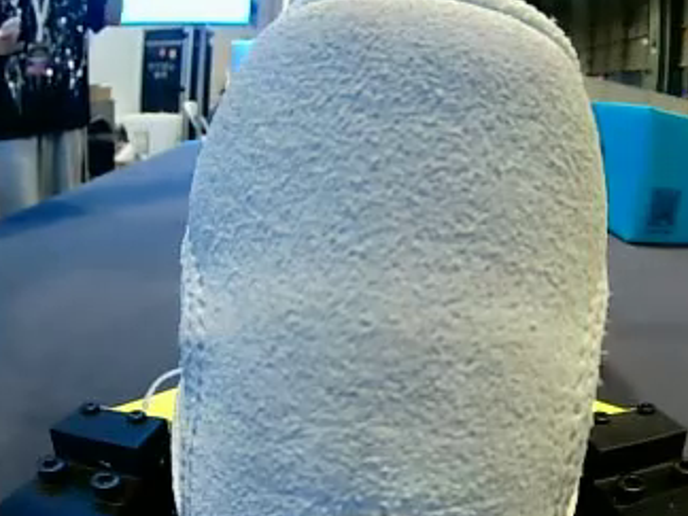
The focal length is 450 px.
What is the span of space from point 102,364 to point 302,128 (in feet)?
0.575

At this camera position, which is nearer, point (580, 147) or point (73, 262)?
point (580, 147)

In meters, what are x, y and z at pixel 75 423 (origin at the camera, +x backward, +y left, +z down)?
(-0.079, 0.057, 0.036)

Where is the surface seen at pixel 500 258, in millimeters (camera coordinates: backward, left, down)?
(-56, -20, 0)

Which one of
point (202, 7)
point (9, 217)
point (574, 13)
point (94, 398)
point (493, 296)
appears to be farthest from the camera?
point (574, 13)

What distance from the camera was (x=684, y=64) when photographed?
4.382 metres

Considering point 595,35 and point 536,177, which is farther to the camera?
point 595,35

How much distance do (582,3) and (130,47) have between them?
6.568 meters

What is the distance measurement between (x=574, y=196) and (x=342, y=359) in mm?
41

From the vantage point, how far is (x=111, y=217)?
0.389 m

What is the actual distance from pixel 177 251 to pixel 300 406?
29.4 centimetres

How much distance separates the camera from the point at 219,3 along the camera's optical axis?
1.609 m

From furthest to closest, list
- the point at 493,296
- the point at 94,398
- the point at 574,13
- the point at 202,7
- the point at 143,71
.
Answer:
the point at 574,13, the point at 143,71, the point at 202,7, the point at 94,398, the point at 493,296

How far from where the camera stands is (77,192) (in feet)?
1.554

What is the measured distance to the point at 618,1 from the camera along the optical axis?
5.127m

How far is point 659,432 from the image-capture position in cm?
7.0

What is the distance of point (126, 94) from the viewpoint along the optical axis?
12.951 feet

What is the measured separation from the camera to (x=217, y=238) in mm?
63

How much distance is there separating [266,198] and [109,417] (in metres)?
0.064

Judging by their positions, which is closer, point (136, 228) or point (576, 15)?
point (136, 228)

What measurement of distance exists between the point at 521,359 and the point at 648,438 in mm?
46

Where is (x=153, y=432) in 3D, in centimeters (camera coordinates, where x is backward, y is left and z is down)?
(-8.1, 3.9, 3.6)

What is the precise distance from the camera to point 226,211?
0.207 ft
